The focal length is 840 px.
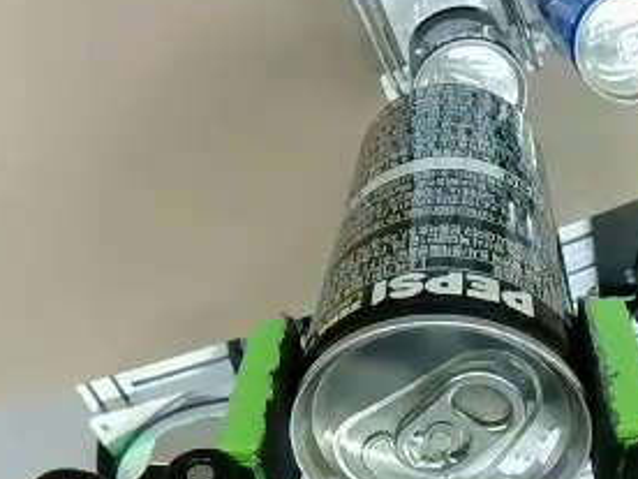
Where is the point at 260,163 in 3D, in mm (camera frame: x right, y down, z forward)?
(-37, -47, 525)

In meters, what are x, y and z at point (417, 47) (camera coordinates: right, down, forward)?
(0.048, -0.093, 0.400)

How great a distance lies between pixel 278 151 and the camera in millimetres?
520

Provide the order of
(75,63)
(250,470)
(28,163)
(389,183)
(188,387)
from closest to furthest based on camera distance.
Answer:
(250,470)
(389,183)
(75,63)
(28,163)
(188,387)

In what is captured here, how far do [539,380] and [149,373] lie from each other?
695 millimetres

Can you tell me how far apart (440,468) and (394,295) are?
3.1 centimetres

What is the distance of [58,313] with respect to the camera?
1.957 feet

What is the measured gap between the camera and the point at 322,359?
0.430 feet

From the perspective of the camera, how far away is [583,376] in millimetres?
130

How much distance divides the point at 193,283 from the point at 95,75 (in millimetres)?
156

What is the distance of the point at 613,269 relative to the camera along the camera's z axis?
0.695 meters

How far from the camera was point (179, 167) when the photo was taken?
20.89 inches

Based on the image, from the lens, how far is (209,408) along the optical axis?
77.2 centimetres

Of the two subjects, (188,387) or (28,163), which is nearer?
(28,163)

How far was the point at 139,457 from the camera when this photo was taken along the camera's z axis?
82.2 centimetres

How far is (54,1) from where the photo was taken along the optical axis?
48.6cm

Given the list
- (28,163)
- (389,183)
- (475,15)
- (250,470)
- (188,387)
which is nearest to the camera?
(250,470)

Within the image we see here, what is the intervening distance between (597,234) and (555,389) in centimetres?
59.0

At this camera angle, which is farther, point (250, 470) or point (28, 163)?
point (28, 163)

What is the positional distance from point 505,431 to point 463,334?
0.72 inches

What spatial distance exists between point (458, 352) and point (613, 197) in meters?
0.422

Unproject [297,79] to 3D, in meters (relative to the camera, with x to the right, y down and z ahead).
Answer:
(-0.014, -0.095, 0.497)
